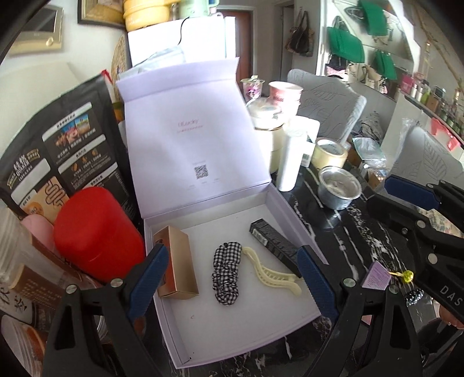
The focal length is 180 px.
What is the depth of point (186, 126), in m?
0.276
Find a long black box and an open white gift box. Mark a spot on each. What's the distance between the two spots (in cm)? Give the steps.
Long black box: at (274, 245), depth ≈ 24.9 cm
Open white gift box: at (255, 316), depth ≈ 20.4 cm
Offset in the image plane ≈ 9.8 cm
Depth offset = 24.9 - 20.4 = 4.5 cm
Straight-line distance = √(offset in the image plane² + depth offset²) = √(9.8² + 4.5²) = 10.8 cm
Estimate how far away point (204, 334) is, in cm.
18.6
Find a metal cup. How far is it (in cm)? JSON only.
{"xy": [339, 187], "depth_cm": 35.3}
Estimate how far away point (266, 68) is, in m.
2.568
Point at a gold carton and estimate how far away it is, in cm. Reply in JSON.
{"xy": [178, 264], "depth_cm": 21.3}
